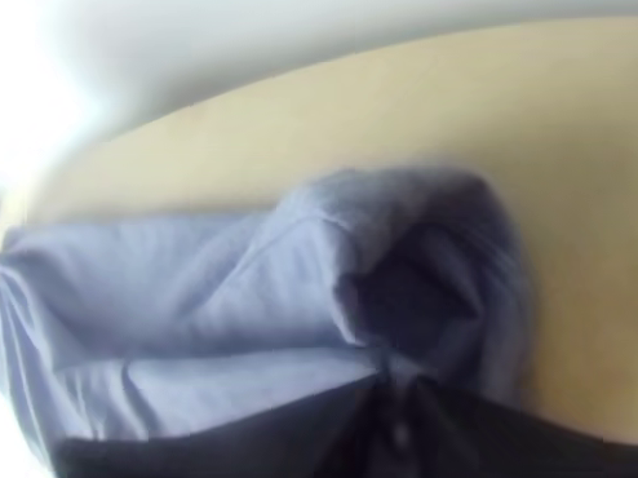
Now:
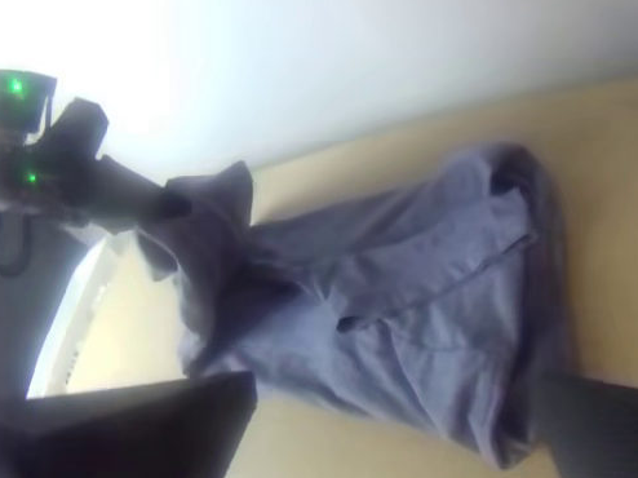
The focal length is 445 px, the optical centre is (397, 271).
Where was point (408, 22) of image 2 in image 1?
out of view
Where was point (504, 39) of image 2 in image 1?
out of view
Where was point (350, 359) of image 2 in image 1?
out of view
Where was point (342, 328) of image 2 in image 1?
out of view
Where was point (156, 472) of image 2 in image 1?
on the gripper
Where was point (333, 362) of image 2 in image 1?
out of view
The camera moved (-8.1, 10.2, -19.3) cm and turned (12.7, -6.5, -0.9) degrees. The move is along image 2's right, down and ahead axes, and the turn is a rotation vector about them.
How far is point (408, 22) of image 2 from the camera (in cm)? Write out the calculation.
Match in image 1: out of view, so can't triangulate
Depth by eye: about 48.3 cm
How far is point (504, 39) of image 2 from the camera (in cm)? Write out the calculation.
Match in image 1: out of view, so can't triangulate
Depth by eye: about 47.4 cm
